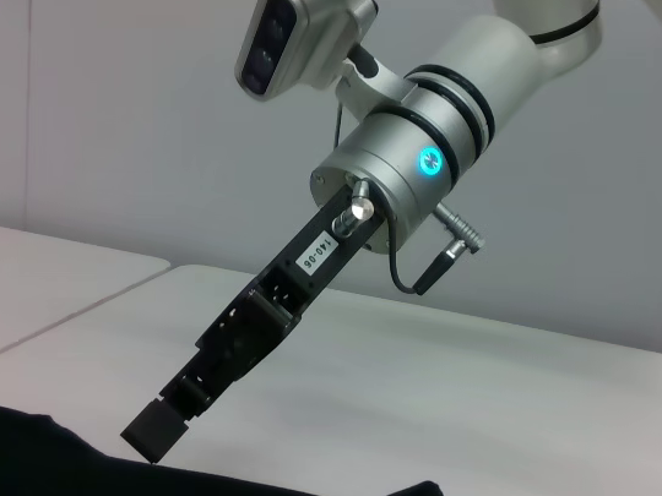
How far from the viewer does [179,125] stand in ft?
2.74

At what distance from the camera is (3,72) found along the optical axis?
865 mm

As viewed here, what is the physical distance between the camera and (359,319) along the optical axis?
2.402 feet

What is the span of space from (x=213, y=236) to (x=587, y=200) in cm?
40.5

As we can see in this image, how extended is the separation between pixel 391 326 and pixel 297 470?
0.29 m

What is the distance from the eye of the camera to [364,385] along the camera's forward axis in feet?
1.91

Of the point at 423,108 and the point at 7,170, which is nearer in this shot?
the point at 423,108

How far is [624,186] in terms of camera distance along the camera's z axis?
744 mm

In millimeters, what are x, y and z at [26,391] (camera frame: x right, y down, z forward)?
(-205, 97, 505)

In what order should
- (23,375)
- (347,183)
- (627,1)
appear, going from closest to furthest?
1. (347,183)
2. (23,375)
3. (627,1)

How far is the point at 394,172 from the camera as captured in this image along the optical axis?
0.38 meters

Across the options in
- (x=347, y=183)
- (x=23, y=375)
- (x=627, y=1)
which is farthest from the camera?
(x=627, y=1)

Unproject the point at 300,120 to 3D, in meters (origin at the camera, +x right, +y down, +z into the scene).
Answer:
(-0.032, -0.138, 0.805)

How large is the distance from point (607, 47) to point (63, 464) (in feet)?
1.98

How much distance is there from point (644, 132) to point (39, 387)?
1.917ft

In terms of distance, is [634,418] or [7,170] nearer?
[634,418]

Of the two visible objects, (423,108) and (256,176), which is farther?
(256,176)

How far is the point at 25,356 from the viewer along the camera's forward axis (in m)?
0.56

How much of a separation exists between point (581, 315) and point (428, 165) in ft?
1.48

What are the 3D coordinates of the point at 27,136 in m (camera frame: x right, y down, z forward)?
(-0.354, -0.130, 0.874)

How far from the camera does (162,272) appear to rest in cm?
79.8

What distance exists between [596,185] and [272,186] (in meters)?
0.34

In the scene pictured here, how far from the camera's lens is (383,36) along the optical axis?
76.9cm
